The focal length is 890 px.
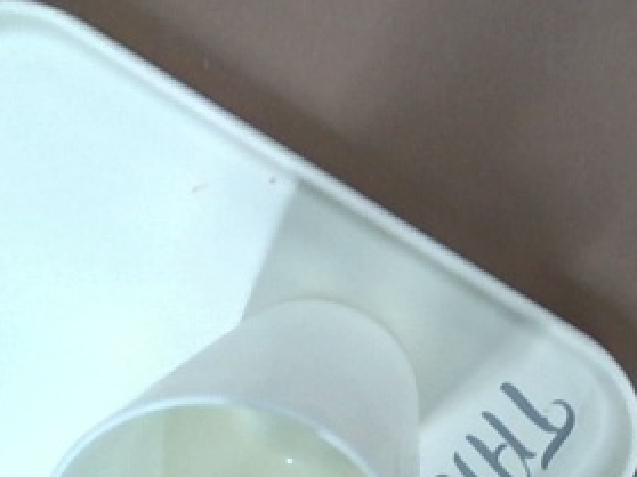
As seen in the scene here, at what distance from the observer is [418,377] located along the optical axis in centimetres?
24.9

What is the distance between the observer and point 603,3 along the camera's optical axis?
211mm

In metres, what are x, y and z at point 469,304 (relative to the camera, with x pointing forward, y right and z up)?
(0.238, 0.041, -0.018)

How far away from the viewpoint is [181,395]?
0.171 meters

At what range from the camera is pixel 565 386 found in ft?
0.783

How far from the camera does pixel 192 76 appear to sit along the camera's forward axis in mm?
243

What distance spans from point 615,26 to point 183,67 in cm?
11.3

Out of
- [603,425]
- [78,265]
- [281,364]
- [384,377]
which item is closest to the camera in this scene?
[281,364]

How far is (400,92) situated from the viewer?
0.755 feet

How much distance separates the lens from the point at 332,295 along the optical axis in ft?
0.813

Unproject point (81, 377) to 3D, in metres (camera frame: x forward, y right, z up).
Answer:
(0.273, -0.067, -0.041)

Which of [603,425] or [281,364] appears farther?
[603,425]

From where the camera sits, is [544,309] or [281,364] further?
[544,309]

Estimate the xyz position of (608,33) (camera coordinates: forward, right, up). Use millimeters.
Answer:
(213, 72, 52)

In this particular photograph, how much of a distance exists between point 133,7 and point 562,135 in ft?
0.382

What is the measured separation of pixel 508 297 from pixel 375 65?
70 millimetres

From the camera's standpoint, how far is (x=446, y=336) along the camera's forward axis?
0.797 ft

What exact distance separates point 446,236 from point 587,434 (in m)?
0.070

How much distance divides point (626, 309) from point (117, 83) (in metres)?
0.148

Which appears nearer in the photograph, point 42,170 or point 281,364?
point 281,364

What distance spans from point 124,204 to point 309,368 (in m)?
0.087

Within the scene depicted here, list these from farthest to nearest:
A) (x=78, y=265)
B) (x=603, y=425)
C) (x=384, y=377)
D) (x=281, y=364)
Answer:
(x=78, y=265)
(x=603, y=425)
(x=384, y=377)
(x=281, y=364)

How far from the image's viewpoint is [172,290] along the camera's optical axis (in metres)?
0.258
